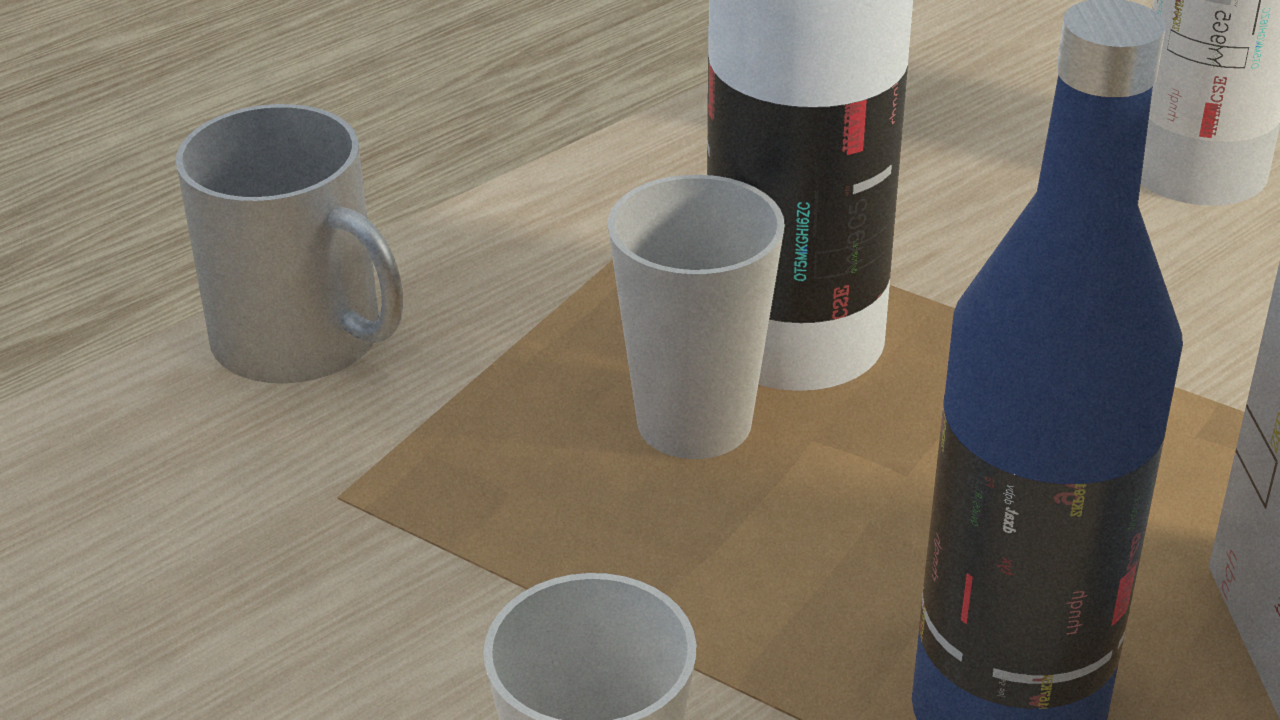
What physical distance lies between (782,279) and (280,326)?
0.236 metres

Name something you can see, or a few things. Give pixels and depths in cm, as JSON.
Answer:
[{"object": "cup", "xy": [695, 312], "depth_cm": 82.7}]

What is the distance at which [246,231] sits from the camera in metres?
0.884

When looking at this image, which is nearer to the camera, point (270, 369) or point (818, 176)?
point (818, 176)

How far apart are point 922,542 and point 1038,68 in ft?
1.391

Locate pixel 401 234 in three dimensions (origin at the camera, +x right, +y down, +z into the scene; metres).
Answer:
(-0.126, -0.066, 1.036)

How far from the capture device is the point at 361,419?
36.09 inches

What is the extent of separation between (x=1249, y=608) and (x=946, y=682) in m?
0.143

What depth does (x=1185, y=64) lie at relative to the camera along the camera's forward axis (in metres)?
1.007

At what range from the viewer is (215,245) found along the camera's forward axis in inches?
35.30

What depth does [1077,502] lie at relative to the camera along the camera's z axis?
0.655m

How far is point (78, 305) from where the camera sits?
6.720 ft

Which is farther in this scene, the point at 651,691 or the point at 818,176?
the point at 818,176

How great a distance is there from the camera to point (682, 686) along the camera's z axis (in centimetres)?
66.2

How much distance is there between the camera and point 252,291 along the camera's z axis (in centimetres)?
90.5

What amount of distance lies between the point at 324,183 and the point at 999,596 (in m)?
0.370

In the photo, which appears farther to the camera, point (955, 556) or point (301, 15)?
point (301, 15)

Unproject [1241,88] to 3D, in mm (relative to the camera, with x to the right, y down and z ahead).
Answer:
(308, -139, 1005)
